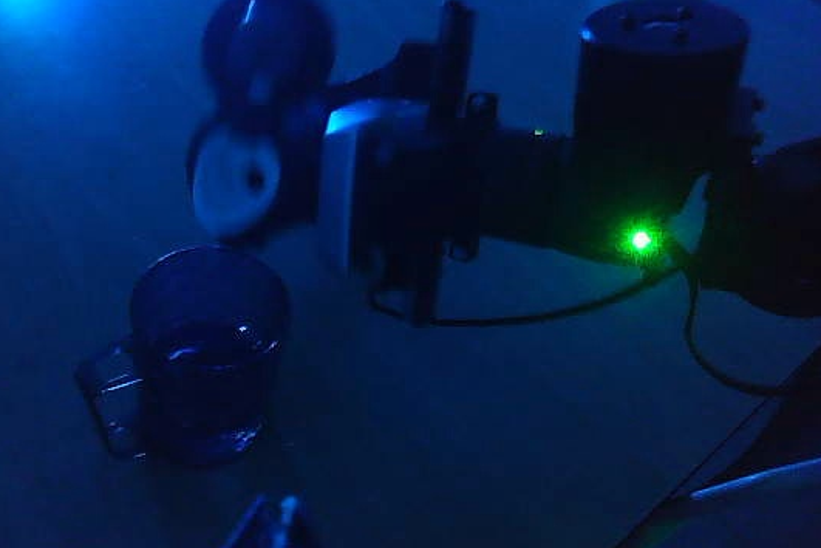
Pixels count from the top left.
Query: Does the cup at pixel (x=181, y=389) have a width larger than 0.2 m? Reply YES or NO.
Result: NO
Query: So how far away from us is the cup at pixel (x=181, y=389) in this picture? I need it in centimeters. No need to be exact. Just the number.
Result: 33
